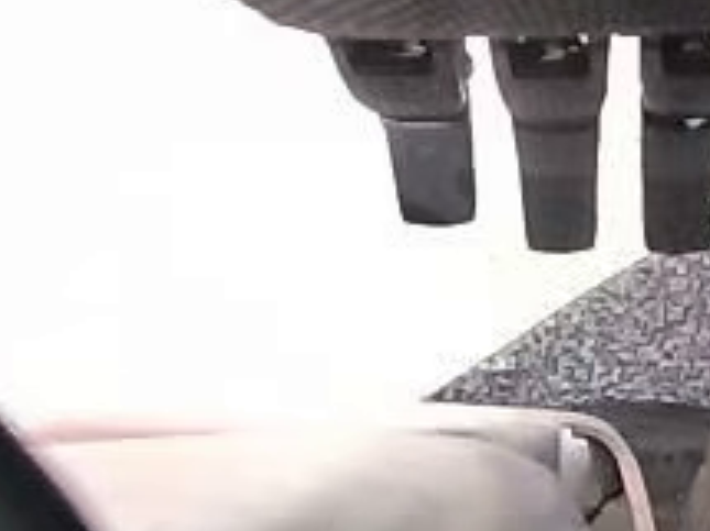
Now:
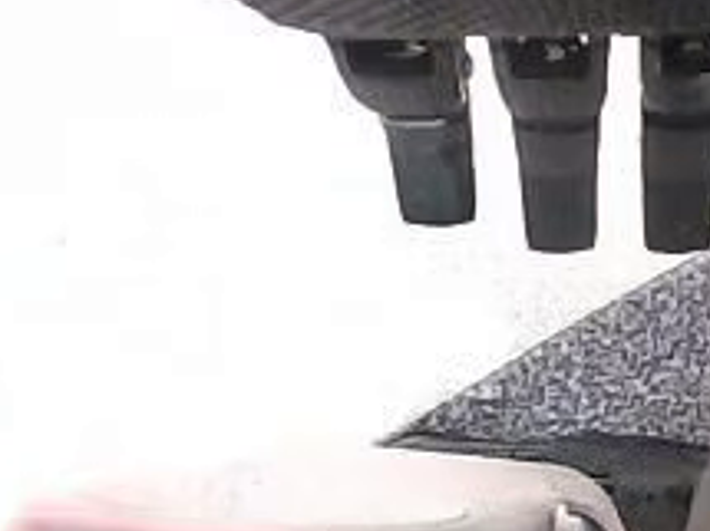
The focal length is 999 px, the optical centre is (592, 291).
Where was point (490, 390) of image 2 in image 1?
[503, 363]
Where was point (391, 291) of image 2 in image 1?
[401, 269]
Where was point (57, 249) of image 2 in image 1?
[72, 241]
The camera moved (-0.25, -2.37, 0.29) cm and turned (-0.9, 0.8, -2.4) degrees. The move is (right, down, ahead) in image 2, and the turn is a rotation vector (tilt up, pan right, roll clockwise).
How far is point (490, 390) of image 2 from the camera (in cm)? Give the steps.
Match in image 1: (503, 363)
Lens distortion: small
With the camera's turn undone = (503, 363) rotated by (0.9, -0.8, 2.4) degrees = (486, 343)
Shift in y = 343 − 390 = -47 px
Pixels from centre = 343 − 291 = 52 px
Depth = (focal length × move down − pixels from centre × move ahead) / shift = (999 × (-2.37) − 52 × 0.29) / (-47) = (-2367.63 − 15.08) / (-47) = -2382.71 / (-47) = 50.7 cm
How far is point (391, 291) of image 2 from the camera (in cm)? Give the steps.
Match in image 1: (401, 269)
Lens distortion: small
With the camera's turn undone = (401, 269) rotated by (0.9, -0.8, 2.4) degrees = (388, 245)
Shift in y = 245 − 291 = -46 px
Pixels from centre = 245 − 291 = -46 px
Depth = (focal length × move down − pixels from centre × move ahead) / shift = (999 × (-2.37) − (-46) × 0.29) / (-46) = (-2367.63 − (-13.34)) / (-46) = -2354.29 / (-46) = 51.2 cm
